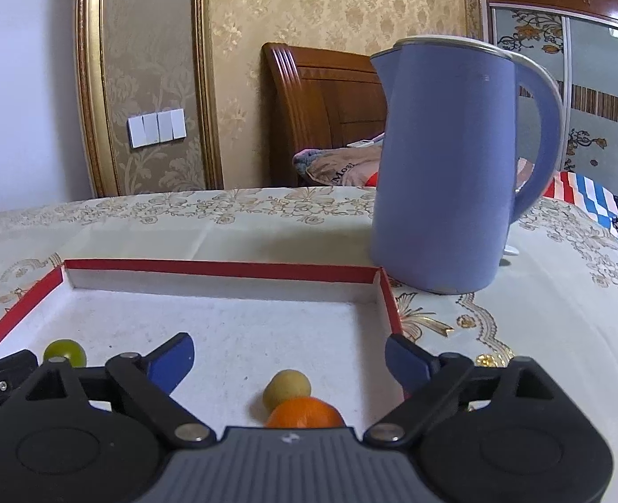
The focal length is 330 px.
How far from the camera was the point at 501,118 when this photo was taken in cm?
23.9

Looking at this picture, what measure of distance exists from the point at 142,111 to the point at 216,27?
15.40 inches

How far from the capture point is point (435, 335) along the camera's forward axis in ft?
0.803

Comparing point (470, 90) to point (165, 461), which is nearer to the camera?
point (165, 461)

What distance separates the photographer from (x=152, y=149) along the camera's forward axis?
0.861 meters

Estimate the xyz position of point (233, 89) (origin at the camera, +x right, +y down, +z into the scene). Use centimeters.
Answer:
(-25.0, -54.9, 101.1)

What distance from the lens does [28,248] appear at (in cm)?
38.3

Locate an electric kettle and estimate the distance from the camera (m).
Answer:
(446, 170), 0.262 m

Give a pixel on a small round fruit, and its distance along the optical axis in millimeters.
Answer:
[286, 388], 175 millimeters

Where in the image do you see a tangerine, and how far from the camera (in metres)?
(303, 413), 0.147 metres

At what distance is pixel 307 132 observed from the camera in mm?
1127

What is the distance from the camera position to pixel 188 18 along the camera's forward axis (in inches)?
30.43

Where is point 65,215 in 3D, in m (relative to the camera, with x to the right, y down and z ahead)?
(-0.452, -0.069, 0.495)

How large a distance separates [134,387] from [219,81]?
1104 millimetres

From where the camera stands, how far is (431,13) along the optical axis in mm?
1642

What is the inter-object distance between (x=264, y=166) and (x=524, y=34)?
3.130 meters

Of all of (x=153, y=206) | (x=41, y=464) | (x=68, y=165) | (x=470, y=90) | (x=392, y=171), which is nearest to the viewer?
(x=41, y=464)

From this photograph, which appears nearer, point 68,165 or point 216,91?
point 68,165

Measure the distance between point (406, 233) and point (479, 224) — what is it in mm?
70

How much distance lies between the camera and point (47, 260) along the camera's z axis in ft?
1.146
